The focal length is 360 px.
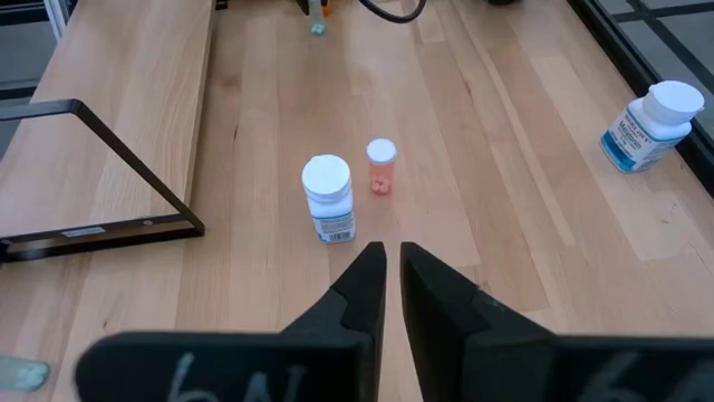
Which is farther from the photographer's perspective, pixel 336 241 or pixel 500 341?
pixel 336 241

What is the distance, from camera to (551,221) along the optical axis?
0.351 metres

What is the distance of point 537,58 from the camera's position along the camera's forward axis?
1.545 feet

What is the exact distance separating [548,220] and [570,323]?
0.097m

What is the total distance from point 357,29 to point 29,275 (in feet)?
1.592

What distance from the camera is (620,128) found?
36.0 cm

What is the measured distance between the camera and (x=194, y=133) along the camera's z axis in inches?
15.11

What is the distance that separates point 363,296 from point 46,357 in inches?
14.97

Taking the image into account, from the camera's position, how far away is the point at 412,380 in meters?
0.287

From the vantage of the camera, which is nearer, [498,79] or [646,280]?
[646,280]

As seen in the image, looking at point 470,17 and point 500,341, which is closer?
point 500,341

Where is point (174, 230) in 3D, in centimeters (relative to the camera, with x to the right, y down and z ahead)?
(-17.8, 3.1, 35.1)

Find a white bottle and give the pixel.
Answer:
(329, 197)

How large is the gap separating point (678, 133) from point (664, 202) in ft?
0.231

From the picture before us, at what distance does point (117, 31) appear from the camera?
482mm

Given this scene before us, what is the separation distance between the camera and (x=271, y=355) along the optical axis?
0.034 m

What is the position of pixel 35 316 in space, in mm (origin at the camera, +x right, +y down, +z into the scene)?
(-297, 109, 330)

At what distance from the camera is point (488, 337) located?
5.7 centimetres

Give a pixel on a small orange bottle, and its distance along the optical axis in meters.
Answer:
(380, 168), 0.334 meters
